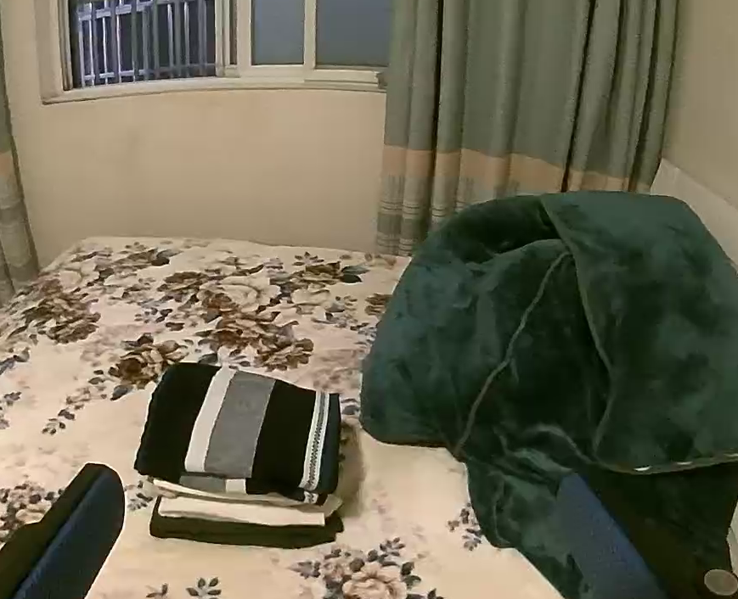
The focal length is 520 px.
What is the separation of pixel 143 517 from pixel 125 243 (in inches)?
43.22

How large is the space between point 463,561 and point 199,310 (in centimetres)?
86.5

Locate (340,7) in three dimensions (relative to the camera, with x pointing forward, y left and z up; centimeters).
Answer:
(148.7, 8.2, 95.2)

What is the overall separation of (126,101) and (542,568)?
1.84 metres

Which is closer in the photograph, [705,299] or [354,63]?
[705,299]

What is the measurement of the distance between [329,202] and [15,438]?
1196 millimetres

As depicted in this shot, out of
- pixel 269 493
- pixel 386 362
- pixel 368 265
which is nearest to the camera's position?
pixel 269 493

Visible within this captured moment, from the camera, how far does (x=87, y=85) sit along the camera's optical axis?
1778 mm

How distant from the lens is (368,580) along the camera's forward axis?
2.218ft

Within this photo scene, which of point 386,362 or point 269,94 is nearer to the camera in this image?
point 386,362

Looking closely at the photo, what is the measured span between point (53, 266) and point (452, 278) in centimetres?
122.1

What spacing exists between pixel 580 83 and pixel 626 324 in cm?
89.7

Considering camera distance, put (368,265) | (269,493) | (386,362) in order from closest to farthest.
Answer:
(269,493), (386,362), (368,265)

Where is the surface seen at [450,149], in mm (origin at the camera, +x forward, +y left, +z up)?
(1519, -251, 456)

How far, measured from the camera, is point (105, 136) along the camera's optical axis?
167.0 centimetres

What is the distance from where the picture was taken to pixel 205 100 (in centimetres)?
158.9

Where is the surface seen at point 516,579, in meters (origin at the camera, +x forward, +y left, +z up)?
(0.677, -0.229, -0.421)

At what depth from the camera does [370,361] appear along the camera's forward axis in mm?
967

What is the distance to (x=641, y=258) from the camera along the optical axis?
2.819 ft

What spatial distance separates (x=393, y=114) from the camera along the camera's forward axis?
1474 mm

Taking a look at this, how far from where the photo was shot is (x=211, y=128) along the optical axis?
64.03 inches

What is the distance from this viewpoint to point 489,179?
61.05 inches
